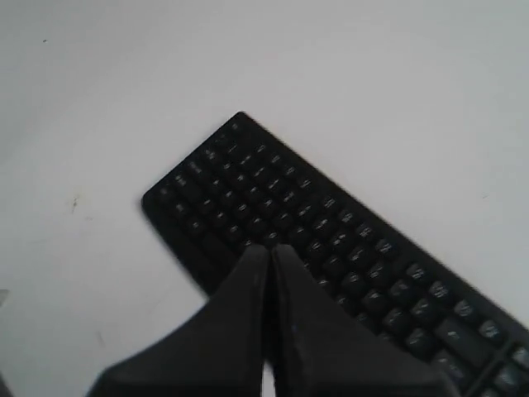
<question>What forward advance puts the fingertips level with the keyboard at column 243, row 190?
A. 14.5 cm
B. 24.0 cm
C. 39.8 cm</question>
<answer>B</answer>
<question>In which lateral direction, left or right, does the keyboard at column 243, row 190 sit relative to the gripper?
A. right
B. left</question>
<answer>B</answer>
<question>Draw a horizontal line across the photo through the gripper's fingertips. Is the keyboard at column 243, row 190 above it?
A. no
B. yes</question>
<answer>B</answer>
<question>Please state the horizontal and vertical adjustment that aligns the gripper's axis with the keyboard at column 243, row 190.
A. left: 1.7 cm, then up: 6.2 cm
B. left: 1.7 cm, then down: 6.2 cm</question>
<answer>B</answer>
